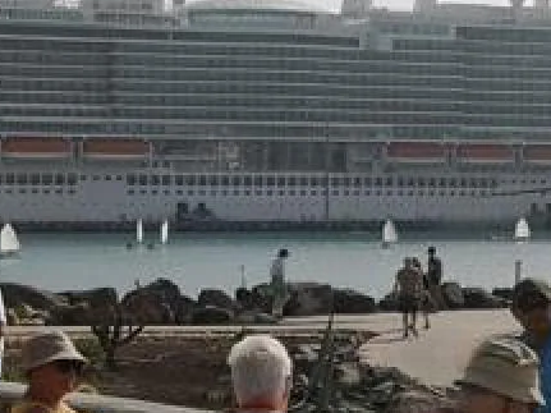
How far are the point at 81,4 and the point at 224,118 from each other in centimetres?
853

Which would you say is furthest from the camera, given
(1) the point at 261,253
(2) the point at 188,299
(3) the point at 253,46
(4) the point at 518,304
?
(3) the point at 253,46

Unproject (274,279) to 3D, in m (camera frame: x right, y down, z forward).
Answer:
(-0.02, 1.30, 29.42)

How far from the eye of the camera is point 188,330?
23.5 metres

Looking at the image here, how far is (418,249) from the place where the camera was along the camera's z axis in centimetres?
6923

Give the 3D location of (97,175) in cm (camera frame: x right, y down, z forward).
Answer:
(-788, -136, 7295)

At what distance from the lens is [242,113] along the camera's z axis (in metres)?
75.3

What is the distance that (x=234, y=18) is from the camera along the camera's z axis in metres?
78.2

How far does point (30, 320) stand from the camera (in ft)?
84.4

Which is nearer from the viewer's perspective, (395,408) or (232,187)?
(395,408)

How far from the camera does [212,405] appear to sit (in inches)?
581

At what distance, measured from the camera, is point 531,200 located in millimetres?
80020

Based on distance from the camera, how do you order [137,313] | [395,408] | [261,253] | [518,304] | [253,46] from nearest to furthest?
[518,304] → [395,408] → [137,313] → [261,253] → [253,46]

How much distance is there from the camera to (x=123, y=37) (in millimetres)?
74666

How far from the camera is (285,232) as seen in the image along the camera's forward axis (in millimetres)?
75747

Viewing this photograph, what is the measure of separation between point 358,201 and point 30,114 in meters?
15.9

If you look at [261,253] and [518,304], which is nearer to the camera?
[518,304]

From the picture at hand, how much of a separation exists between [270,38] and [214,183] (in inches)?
298

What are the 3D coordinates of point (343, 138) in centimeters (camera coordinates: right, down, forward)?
(316, -316, 7677)

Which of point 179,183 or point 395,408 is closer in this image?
point 395,408

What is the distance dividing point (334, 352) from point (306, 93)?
2344 inches

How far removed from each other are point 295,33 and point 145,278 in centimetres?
2931

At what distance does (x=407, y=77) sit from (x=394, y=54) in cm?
127
